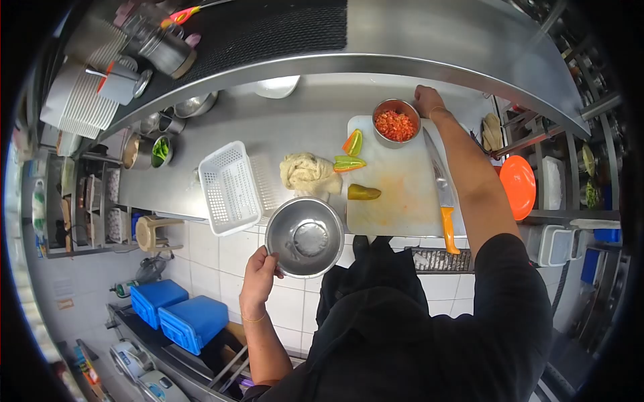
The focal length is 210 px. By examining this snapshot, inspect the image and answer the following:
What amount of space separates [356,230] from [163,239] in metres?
2.20

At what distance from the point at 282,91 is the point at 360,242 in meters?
1.10

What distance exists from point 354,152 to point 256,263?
381 millimetres

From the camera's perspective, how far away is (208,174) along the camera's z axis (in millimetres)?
625

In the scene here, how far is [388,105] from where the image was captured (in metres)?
0.52

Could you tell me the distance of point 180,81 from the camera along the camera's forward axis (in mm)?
220

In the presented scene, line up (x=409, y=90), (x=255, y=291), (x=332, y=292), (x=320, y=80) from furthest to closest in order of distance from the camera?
(x=332, y=292), (x=320, y=80), (x=409, y=90), (x=255, y=291)

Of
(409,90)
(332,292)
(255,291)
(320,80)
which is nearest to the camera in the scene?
(255,291)

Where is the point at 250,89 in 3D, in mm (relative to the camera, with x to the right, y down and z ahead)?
(-249, -405, 618)

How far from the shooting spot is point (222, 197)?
2.176 ft

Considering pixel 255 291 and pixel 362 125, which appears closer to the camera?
pixel 255 291

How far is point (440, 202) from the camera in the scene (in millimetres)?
503

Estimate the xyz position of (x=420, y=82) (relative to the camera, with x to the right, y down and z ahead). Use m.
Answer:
(0.330, -0.404, 0.541)

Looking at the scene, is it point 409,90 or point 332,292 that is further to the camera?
point 332,292

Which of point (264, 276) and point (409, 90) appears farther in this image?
point (409, 90)

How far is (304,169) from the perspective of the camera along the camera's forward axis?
1.813 ft

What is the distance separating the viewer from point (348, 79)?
0.57 m

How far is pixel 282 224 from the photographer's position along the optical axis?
466mm

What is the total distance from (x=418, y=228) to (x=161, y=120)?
1.11 meters

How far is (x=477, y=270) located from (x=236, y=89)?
2.797ft

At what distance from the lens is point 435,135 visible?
514 millimetres

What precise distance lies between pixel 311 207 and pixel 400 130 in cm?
31.0

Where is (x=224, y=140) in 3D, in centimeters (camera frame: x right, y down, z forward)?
(-36.5, -23.8, 69.4)
